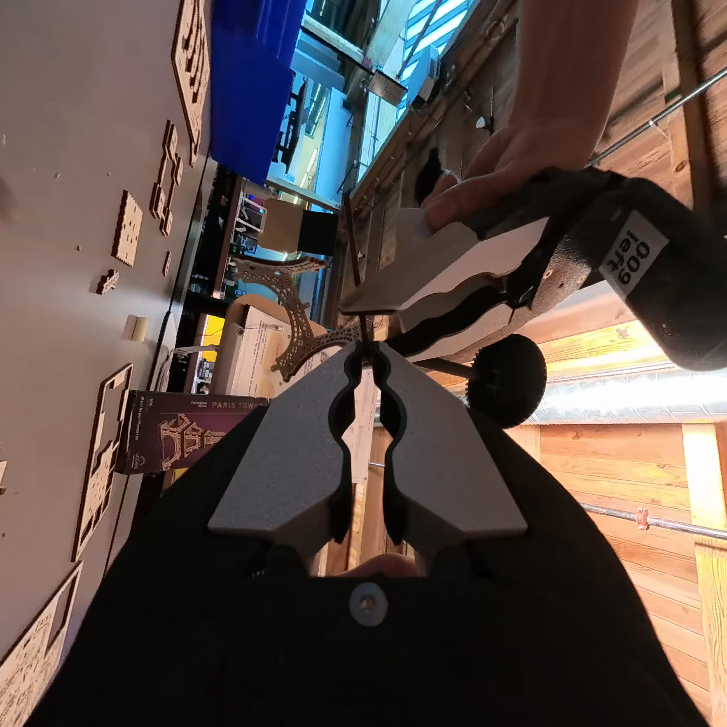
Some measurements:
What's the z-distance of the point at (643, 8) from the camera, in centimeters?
The depth of the point at (643, 8) is 283.9 cm.
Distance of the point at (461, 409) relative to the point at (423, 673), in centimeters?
The distance of the point at (423, 673) from the point at (461, 409) is about 6.1 cm.
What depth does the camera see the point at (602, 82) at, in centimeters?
Seen from the camera, the point at (602, 82) lies at a depth of 18.4 cm.
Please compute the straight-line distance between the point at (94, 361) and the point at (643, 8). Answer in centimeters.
Between the point at (94, 361) and the point at (643, 8), the distance is 468.2 cm.
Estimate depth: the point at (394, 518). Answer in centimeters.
Judging by eye, the point at (394, 518) is 7.3 cm from the camera.
